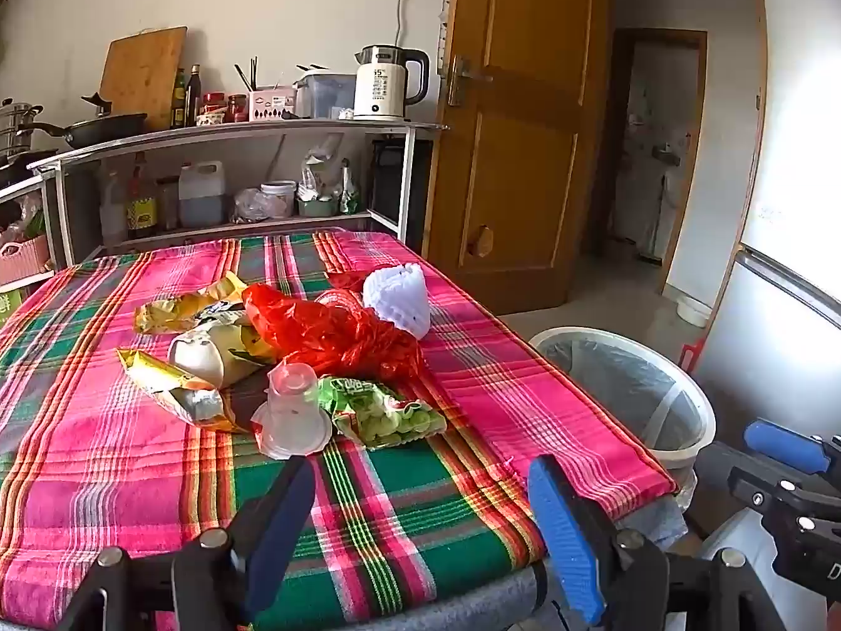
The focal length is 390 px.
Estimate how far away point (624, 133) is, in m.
2.456
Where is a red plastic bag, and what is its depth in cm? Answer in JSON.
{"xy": [332, 331], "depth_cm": 22.9}
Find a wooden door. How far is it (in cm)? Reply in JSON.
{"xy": [520, 118], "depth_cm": 115.8}
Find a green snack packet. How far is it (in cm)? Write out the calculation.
Pixel: (385, 415)
Edges: (365, 447), (388, 389)
Size in the image = sqrt((388 - 365)^2 + (447 - 389)^2) = 62 px
Real size ≈ 3.3 cm
Depth = focal length * real size / size in the image = 390 * 3.3 / 62 = 20.8 cm
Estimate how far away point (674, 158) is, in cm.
269.9
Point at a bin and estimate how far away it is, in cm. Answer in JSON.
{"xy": [632, 393], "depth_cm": 47.9}
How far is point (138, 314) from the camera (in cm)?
30.3
